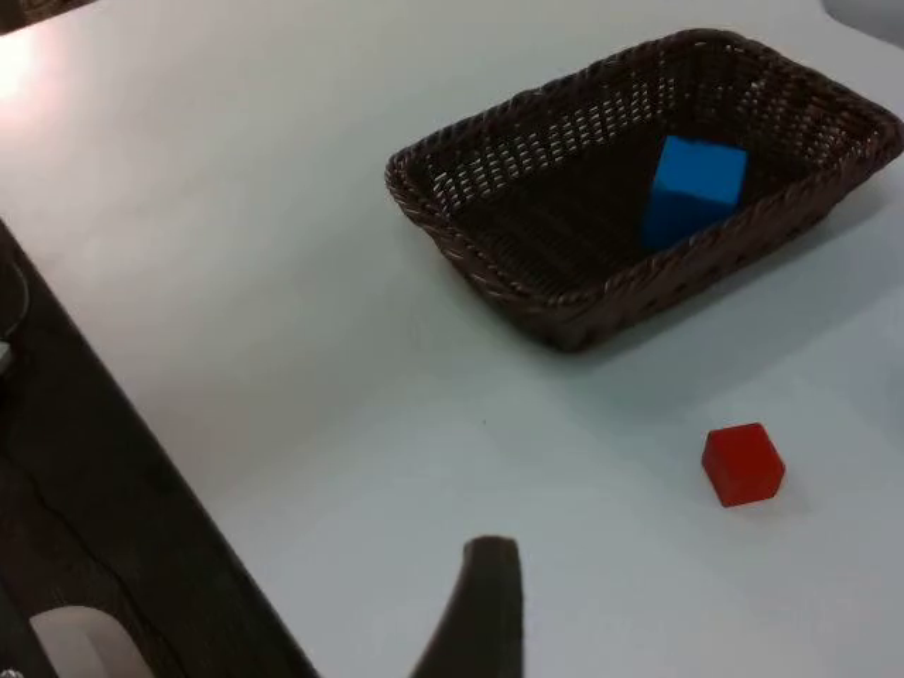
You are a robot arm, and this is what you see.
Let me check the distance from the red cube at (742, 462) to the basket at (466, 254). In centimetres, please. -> 18.7
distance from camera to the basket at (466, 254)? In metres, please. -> 0.494
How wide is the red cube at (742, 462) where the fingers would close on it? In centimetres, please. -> 3.8
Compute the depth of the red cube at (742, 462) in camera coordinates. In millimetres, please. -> 432
